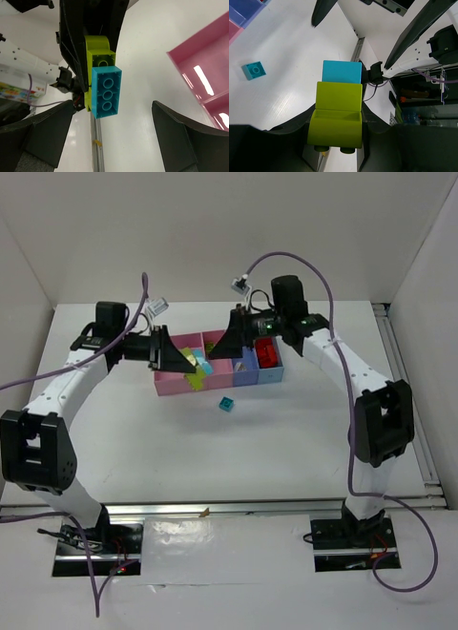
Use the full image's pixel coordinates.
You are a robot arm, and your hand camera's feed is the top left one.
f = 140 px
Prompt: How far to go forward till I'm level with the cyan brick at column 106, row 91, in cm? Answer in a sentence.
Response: Only counting the approach direction, the cyan brick at column 106, row 91 is forward of the fingertip plane by 2.0 cm.

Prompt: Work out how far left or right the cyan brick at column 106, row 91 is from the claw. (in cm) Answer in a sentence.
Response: The TCP must translate sideways to align with the cyan brick at column 106, row 91, by 0.8 cm to the left.

